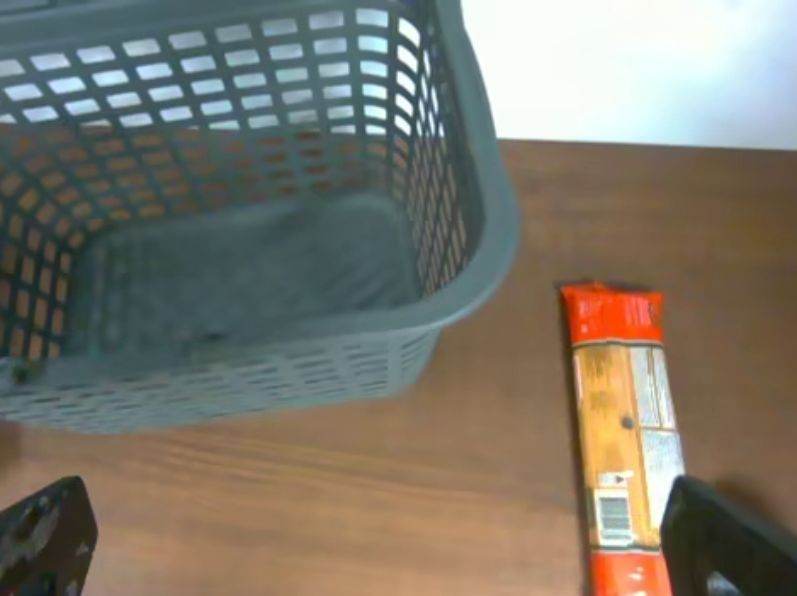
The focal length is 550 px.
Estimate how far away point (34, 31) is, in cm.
40.2
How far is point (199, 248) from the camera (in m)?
0.59
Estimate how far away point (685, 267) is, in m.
0.58
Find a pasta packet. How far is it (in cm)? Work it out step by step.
Pixel: (622, 433)
Edge pixels: (577, 451), (680, 442)
Size in pixels = √((680 − 577)² + (451 − 442)²) = 103 px
Actual size ≈ 8.8 cm
Distance = focal length × actual size ÷ size in pixels = 550 × 8.8 ÷ 103 = 47.0 cm
